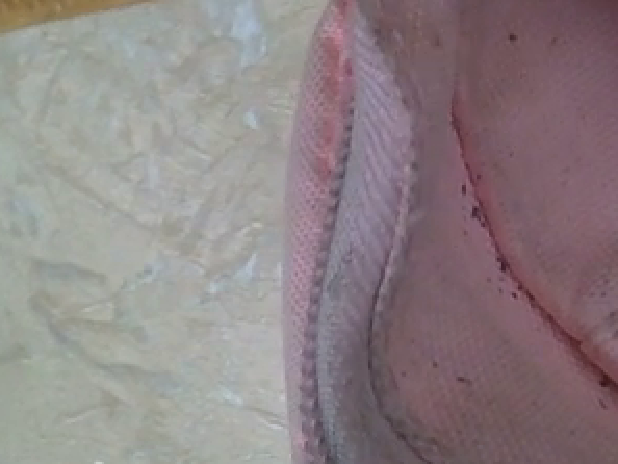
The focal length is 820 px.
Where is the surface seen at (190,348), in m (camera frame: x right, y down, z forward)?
(-0.025, 0.025, 0.176)

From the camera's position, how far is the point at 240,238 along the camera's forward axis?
0.169 meters

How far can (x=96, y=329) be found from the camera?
191 mm

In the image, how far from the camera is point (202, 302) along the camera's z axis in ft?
0.572

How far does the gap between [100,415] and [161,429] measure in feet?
0.061

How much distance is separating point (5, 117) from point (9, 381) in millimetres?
66

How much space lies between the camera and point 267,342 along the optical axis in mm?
165

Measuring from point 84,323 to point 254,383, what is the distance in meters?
0.050

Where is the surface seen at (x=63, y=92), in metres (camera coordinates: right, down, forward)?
(-0.057, -0.032, 0.196)

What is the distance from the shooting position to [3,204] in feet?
0.681

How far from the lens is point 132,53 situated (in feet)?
0.604

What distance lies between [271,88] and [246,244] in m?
0.032

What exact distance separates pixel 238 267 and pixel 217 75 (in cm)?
4.0

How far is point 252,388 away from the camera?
168mm

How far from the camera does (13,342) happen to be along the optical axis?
0.206m

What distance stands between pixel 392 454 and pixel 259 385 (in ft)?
0.347

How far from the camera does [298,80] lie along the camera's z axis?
161mm

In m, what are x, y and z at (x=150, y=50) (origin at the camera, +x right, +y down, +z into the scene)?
(-0.034, -0.039, 0.181)
